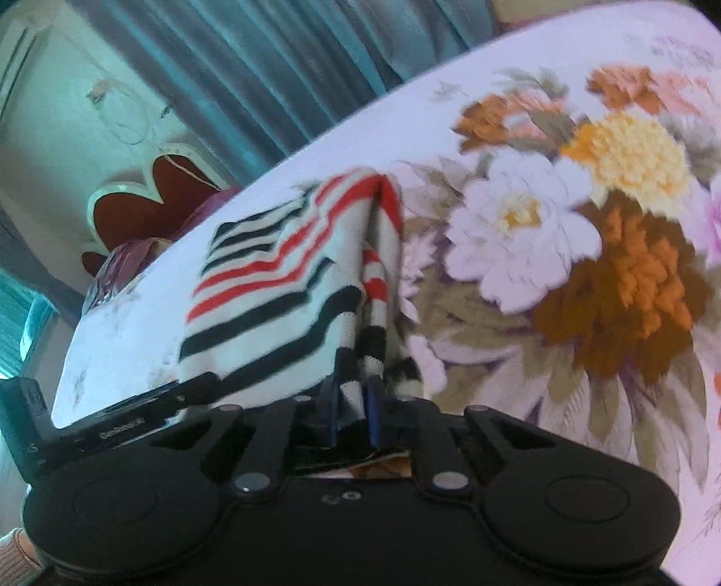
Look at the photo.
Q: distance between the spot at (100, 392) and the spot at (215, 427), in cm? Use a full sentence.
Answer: A straight line from the spot at (100, 392) to the spot at (215, 427) would be 62.5 cm long.
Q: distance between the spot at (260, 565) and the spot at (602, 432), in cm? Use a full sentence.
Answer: A straight line from the spot at (260, 565) to the spot at (602, 432) would be 14.9 cm long.
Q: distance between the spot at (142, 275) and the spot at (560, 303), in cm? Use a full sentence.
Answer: A straight line from the spot at (142, 275) to the spot at (560, 303) would be 80.3 cm long.
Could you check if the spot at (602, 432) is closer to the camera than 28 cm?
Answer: yes
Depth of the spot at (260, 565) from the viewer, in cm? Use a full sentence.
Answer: The estimated depth of the spot at (260, 565) from the camera is 3.7 cm.
